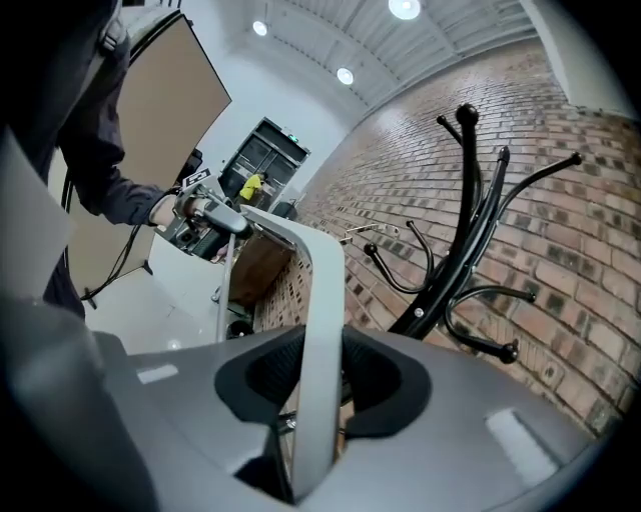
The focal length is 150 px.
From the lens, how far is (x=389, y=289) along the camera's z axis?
51.8 centimetres

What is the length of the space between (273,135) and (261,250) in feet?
14.557

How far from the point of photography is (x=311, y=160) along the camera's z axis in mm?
4299

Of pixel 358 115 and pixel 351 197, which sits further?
pixel 358 115

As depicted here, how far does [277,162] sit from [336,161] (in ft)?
7.313

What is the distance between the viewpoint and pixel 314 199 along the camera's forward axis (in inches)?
92.46

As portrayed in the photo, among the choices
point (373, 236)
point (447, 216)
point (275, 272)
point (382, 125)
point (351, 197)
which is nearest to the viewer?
point (447, 216)

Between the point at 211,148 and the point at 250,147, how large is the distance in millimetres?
1204

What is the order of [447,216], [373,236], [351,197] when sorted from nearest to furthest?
1. [447,216]
2. [373,236]
3. [351,197]

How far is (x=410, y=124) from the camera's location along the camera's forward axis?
3.614 ft

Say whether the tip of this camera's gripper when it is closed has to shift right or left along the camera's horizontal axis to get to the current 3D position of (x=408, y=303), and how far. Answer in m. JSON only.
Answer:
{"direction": "right", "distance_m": 0.276}

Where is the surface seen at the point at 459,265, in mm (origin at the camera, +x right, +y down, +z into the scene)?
(179, 17, 160)

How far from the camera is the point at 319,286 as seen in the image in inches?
4.61

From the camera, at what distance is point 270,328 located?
1.106 metres

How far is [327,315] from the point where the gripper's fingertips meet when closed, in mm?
12

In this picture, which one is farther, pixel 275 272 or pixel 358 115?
pixel 358 115

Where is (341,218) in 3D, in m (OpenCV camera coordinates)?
(0.142, -0.272, 1.182)

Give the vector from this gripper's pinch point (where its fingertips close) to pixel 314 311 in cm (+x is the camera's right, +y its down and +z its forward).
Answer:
(0.1, -0.9, 0.2)

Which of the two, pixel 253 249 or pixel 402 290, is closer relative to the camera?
pixel 402 290

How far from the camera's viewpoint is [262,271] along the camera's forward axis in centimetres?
140.1

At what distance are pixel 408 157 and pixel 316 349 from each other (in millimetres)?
1192

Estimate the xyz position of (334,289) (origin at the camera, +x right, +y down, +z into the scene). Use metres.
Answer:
(0.009, 0.029, 0.116)

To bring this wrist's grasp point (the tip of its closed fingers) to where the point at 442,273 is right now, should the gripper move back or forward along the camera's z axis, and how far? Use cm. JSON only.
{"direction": "forward", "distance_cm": 7.4}

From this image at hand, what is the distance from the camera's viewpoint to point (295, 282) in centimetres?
120.1

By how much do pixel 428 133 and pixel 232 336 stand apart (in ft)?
7.153

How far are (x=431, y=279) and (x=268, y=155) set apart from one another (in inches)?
203.08

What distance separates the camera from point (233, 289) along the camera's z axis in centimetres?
132.4
